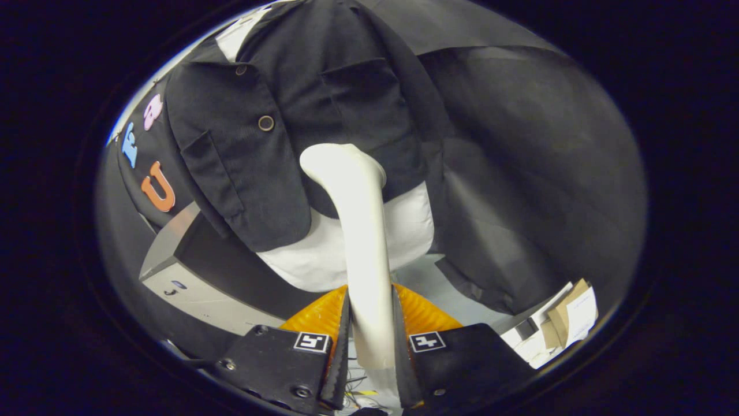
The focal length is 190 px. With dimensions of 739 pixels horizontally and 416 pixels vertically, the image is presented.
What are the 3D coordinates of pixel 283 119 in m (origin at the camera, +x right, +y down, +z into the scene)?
(-0.116, -0.134, 0.188)

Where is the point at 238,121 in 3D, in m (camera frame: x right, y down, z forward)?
(-0.179, -0.136, 0.163)

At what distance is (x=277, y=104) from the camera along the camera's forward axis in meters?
0.174

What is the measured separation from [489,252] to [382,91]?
77.2cm

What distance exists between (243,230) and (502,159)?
0.627 meters

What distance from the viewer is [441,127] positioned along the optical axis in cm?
29.7

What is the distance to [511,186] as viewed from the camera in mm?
442

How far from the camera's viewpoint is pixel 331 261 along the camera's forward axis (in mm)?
320

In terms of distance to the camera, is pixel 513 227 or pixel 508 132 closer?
pixel 508 132

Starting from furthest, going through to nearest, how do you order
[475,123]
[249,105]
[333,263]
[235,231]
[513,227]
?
1. [513,227]
2. [475,123]
3. [333,263]
4. [235,231]
5. [249,105]

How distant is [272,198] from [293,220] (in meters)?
0.049

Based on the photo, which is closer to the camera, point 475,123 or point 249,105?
point 249,105

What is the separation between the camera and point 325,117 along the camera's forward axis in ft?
0.670

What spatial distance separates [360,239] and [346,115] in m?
0.183

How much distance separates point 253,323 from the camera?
0.335m

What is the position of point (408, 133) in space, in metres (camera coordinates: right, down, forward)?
(0.048, -0.128, 0.243)

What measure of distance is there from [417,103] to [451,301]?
1.093 m

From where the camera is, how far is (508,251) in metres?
0.578

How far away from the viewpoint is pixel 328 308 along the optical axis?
0.100 metres

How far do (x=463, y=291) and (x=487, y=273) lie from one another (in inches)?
10.09

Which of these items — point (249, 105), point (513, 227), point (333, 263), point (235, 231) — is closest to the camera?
point (249, 105)

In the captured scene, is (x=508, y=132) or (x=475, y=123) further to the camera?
(x=475, y=123)

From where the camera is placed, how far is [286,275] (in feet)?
1.024
